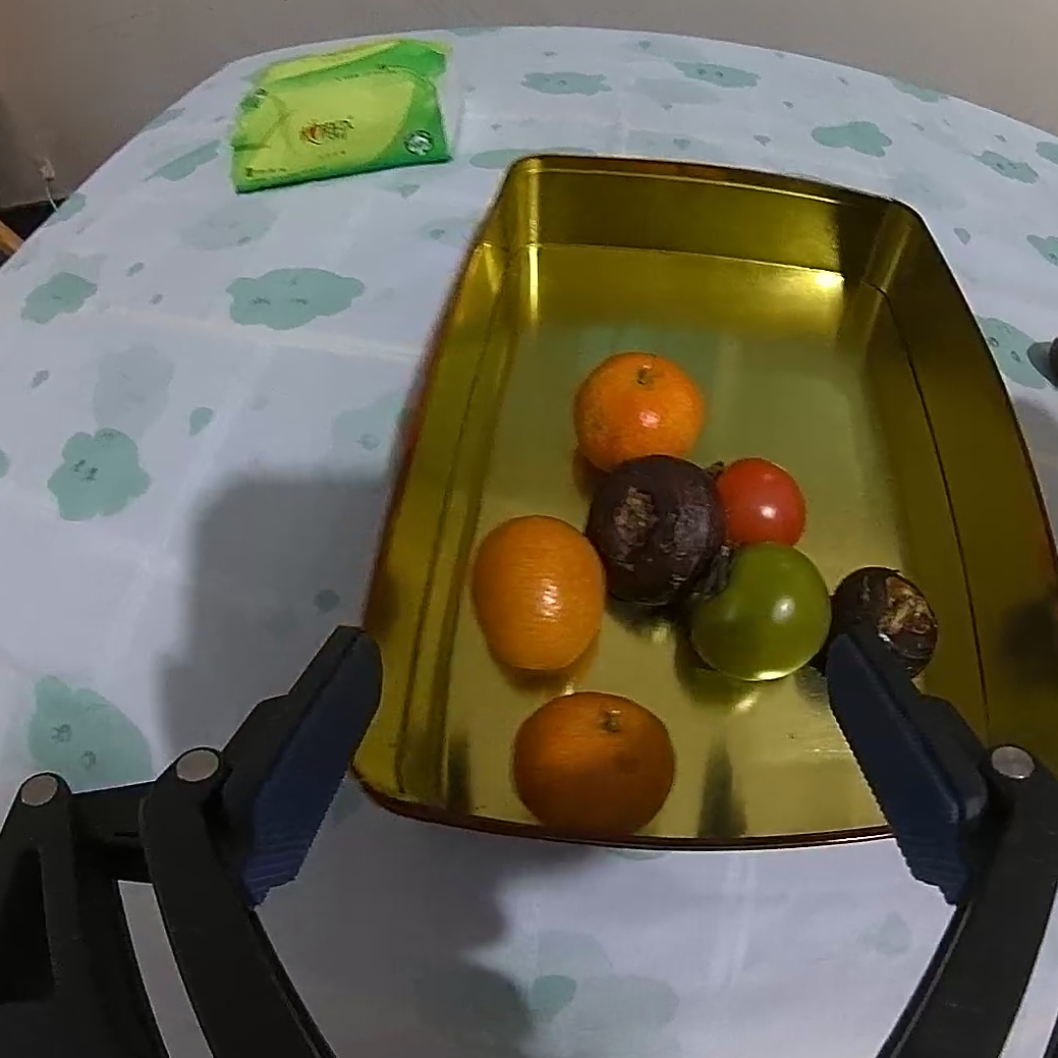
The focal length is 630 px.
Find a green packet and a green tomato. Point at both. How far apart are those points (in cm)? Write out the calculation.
Green packet: at (374, 104), depth: about 28.1 cm
Green tomato: at (764, 627), depth: about 14.8 cm
Offset across the image: about 28.4 cm
Depth offset = 28.1 - 14.8 = 13.3 cm
Distance = sqrt(offset across the image^2 + depth offset^2) = sqrt(28.4^2 + 13.3^2) = 31.4 cm
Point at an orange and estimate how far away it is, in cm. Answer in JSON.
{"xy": [595, 761], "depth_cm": 12.5}
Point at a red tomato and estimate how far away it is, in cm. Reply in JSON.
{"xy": [764, 508], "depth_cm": 17.3}
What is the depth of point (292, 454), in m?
0.21
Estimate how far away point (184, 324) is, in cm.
24.5
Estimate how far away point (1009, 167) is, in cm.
38.8
